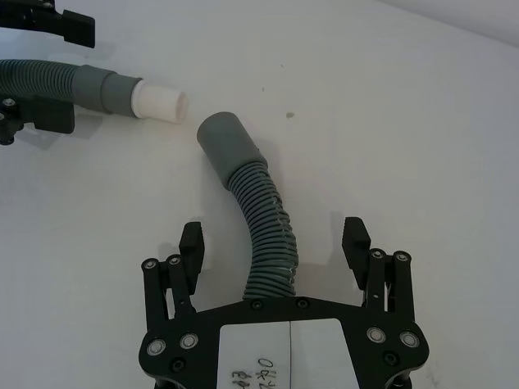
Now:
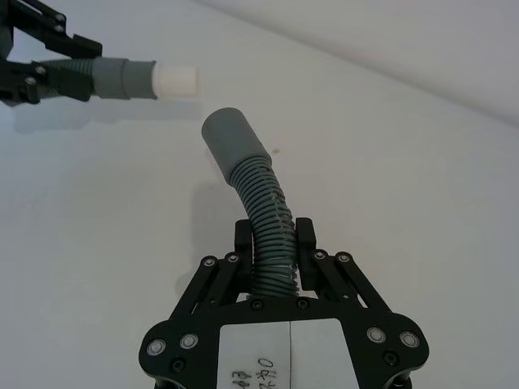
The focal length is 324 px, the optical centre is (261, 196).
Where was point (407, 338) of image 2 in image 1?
on the gripper
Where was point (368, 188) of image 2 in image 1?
[392, 162]
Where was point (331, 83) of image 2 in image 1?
[345, 36]
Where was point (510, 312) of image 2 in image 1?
out of view
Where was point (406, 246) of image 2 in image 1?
[439, 229]
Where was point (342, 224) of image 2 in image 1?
[362, 206]
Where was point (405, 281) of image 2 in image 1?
[439, 272]
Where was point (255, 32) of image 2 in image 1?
out of view
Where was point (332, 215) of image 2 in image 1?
[350, 196]
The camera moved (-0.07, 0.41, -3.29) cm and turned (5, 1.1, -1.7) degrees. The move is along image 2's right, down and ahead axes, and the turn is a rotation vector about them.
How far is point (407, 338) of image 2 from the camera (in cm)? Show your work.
Match in image 1: it moves with the camera, so can't triangulate
Estimated depth: about 10.3 cm
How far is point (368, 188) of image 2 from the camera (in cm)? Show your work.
Match in image 1: (392, 162)
Lens distortion: small
Corrected for the turn = (392, 162) rotated by (-5, -1.1, 1.7) degrees = (385, 194)
Disparity in x = 385 - 368 = 17 px
Pixels from centre = 385 - 261 = 124 px
Depth = (focal length * move right - pixels from centre * move ahead) / disparity = (324 * (-0.07) - 124 * (-3.29)) / 17 = (-22.68 - (-407.96)) / 17 = 385.28 / 17 = 22.7 cm
